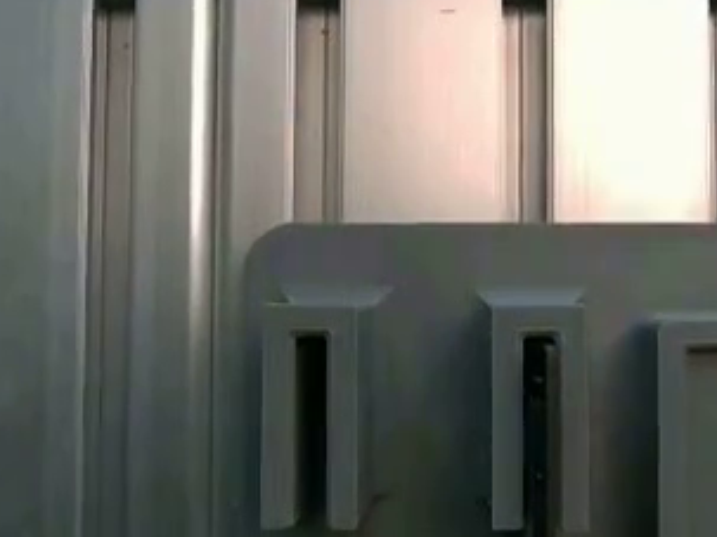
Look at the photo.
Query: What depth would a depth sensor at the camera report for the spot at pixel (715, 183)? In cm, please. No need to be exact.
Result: 17 cm
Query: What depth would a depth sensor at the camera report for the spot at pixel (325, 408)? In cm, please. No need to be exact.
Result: 16 cm
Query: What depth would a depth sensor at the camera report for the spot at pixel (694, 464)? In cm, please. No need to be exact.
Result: 16 cm
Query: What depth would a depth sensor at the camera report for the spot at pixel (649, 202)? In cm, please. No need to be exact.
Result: 17 cm
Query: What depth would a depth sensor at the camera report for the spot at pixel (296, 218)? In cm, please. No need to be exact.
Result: 18 cm
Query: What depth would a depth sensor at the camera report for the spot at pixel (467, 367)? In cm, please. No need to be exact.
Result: 17 cm
